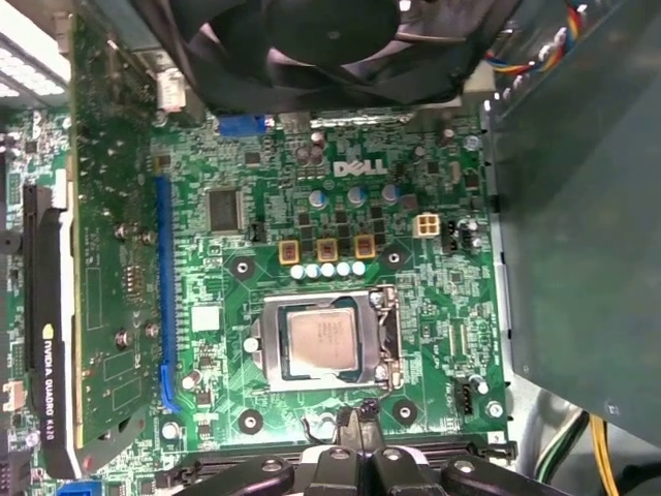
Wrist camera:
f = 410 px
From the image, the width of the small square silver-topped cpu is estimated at 1.3 in.
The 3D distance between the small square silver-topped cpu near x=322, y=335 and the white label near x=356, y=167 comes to 3.3 in.
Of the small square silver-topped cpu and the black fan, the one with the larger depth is the small square silver-topped cpu.
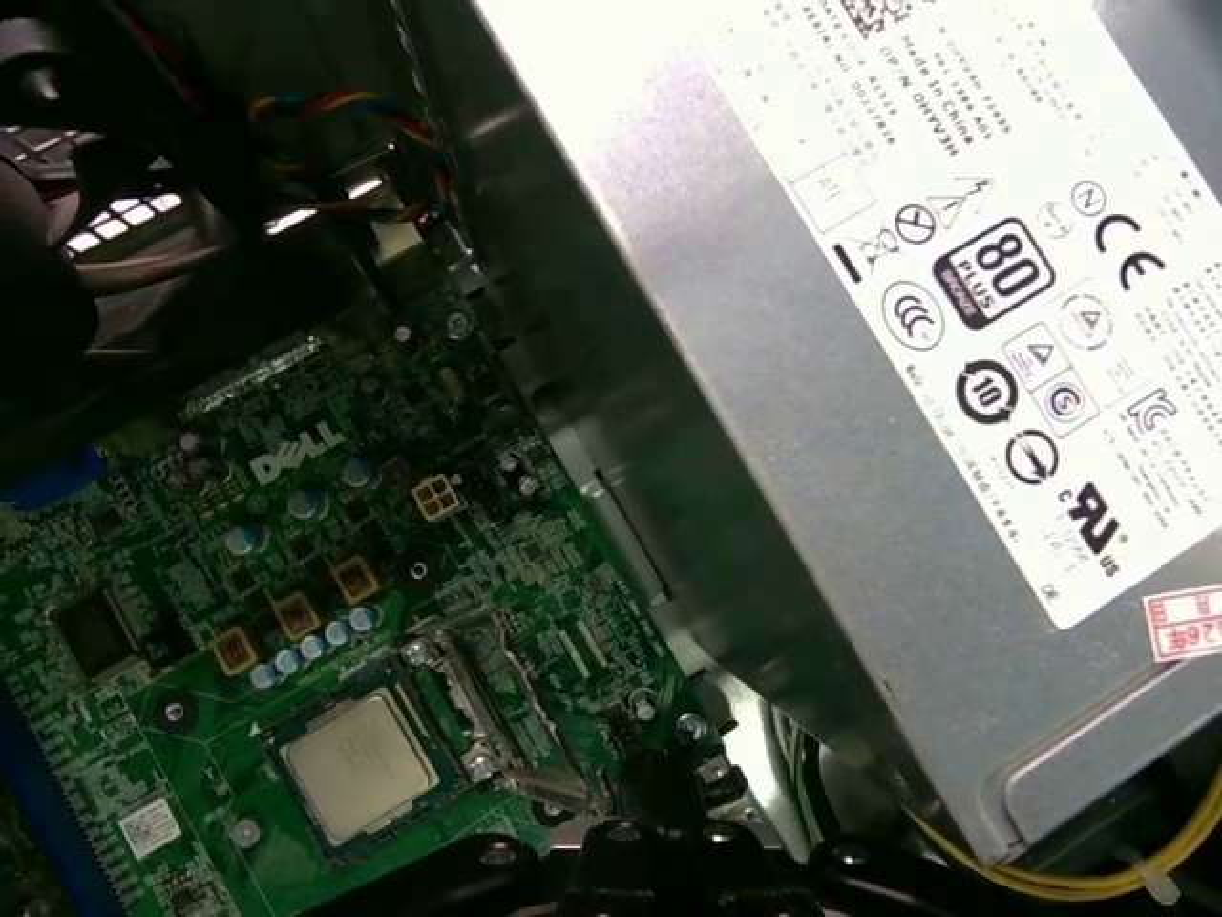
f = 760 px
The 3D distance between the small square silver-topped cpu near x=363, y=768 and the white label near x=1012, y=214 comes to 7.6 in.
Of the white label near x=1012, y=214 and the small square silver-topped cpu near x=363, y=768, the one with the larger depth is the small square silver-topped cpu.
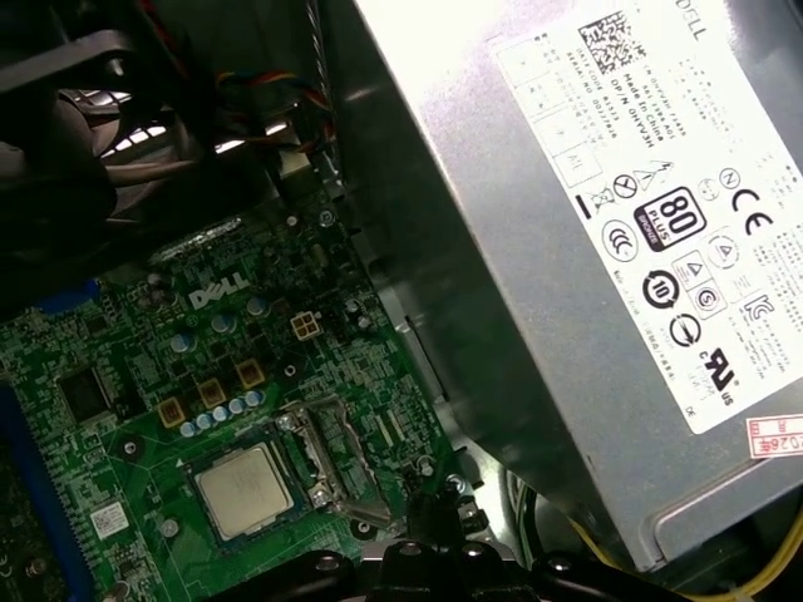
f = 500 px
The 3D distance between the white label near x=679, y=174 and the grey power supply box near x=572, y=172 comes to 0.8 in.
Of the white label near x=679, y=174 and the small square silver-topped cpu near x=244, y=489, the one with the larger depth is the small square silver-topped cpu.
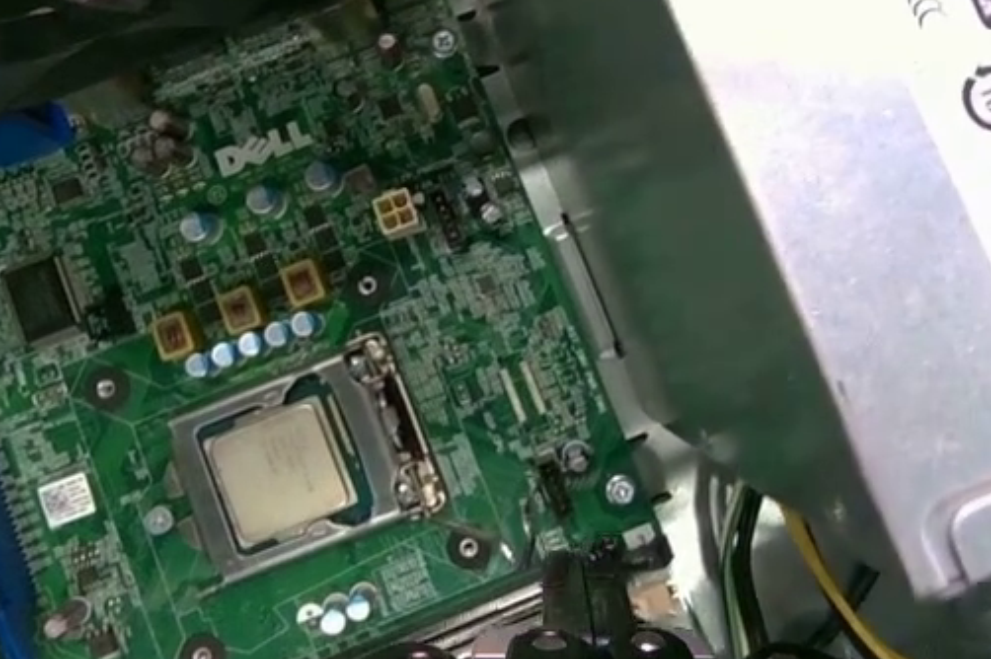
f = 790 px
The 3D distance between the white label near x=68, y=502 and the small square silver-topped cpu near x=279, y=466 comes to 2.3 in.
